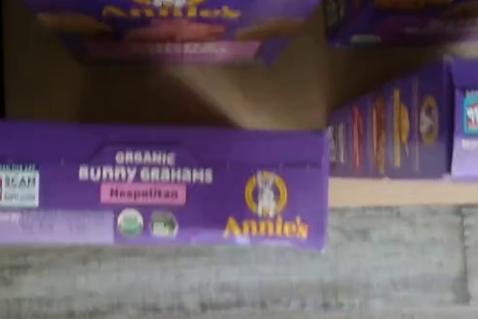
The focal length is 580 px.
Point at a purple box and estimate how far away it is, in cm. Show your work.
Location: (47, 184)
Edges: (143, 244), (146, 127)
Apparent size = sqrt((146 - 143)^2 + (244 - 127)^2) = 117 px
Actual size ≈ 4.4 cm
Distance from the camera = focal length * actual size / apparent size = 580 * 4.4 / 117 = 21.8 cm
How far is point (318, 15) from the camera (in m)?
0.424
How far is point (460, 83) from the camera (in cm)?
21.4
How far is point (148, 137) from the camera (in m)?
0.215
